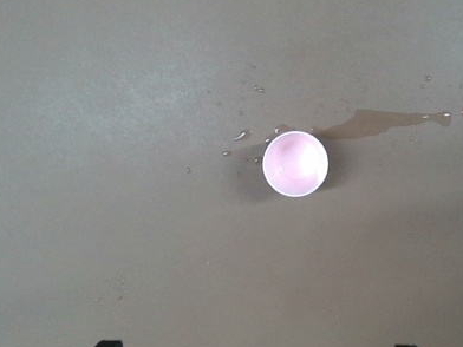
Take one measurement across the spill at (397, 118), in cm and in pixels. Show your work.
Physical size ~ 17.3 cm
Opposite edges: (314, 130), (444, 112)
Size in the image = sqrt((444 - 314)**2 + (130 - 112)**2) = 131 px
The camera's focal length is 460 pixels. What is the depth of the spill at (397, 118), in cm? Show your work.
Distance = focal length * physical size / size in the image = 460 * 17.3 / 131 = 60.7 cm
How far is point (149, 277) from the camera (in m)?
0.65
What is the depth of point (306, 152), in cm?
58.1
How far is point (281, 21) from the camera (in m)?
0.59
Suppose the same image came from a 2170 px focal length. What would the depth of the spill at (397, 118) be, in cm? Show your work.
Distance = focal length * physical size / size in the image = 2170 * 17.3 / 131 = 286.6 cm
